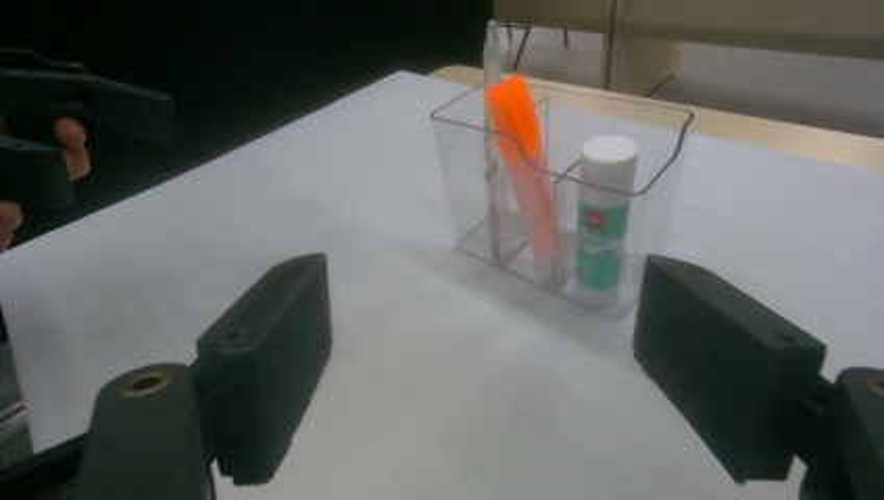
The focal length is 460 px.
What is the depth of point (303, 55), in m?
0.747
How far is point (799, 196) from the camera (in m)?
0.316
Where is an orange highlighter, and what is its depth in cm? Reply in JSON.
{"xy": [507, 96], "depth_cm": 23.3}
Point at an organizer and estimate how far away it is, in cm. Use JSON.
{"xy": [578, 119], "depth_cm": 26.6}
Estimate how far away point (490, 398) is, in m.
0.232
